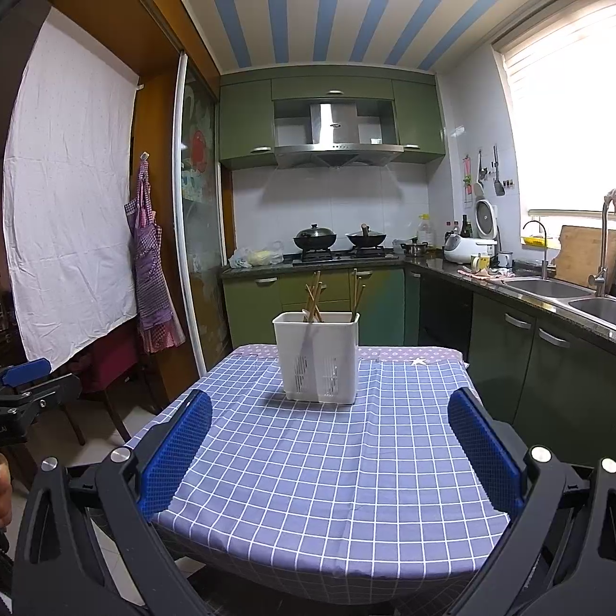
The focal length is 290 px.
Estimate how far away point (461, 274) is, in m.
1.300
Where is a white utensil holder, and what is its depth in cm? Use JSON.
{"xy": [317, 354], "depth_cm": 49.4}
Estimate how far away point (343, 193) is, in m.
2.354
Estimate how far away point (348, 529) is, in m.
0.259
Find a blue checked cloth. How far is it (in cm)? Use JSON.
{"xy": [364, 501], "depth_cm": 29.9}
